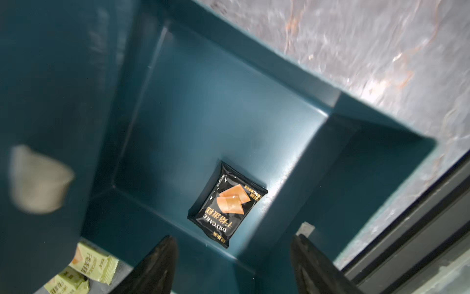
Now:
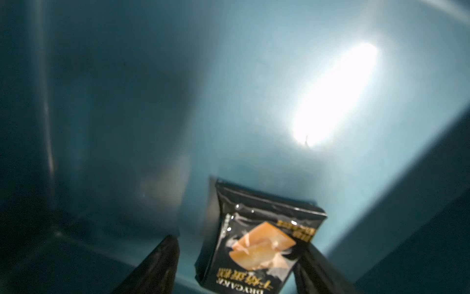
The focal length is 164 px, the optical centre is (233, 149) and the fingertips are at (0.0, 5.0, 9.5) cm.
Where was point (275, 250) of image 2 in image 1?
[239, 202]
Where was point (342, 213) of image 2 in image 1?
[271, 193]
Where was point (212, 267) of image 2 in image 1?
[202, 207]
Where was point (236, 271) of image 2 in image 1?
[216, 211]
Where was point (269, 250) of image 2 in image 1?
[236, 201]
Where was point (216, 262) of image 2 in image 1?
[206, 204]
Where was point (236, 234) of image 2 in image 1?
[222, 189]
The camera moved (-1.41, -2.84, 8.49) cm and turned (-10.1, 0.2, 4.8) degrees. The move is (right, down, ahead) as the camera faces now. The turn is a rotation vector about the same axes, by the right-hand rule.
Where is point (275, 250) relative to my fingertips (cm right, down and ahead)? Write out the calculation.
Same point in image 1: (239, 202)
Lens distortion: small
Without the rotation = (239, 202) rotated by (10.1, -0.2, -4.8) degrees = (241, 171)
Shift in y = 171 − 250 = -79 px
Pixels from centre = 171 − 149 = 22 px
Depth = (focal length × move down − pixels from centre × move ahead) / shift = (164 × (-2.84) − 22 × 8.49) / (-79) = (-465.76 − 186.78) / (-79) = -652.54 / (-79) = 8.3 cm
Right of the camera ≈ 2.1 cm
Down from the camera ≈ 4.8 cm
From the fingertips = (right, down, depth) − fingertips = (2.1, 4.8, 8.3) − (0.0, 5.0, 9.5) = (2.1, -0.2, -1.2) cm
Is that point where the fingertips would close? maybe
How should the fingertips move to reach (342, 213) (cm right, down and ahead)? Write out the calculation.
Same point in image 1: (271, 193)
Lens distortion: small
Without the rotation = (271, 193) rotated by (10.1, -0.2, -4.8) degrees = (272, 160)
Shift in x = 272 − 342 = -70 px
Pixels from centre = 272 − 233 = 39 px
Depth = (focal length × move right − pixels from centre × move ahead) / shift = (164 × (-1.41) − 39 × 8.49) / (-70) = (-231.24 − 331.11) / (-70) = -562.35 / (-70) = 8.0 cm
Right of the camera ≈ 5.3 cm
Down from the camera ≈ 2.9 cm
From the fingertips = (right, down, depth) − fingertips = (5.3, 2.9, 8.0) − (0.0, 5.0, 9.5) = (5.3, -2.1, -1.5) cm
Is that point where the fingertips would close? no
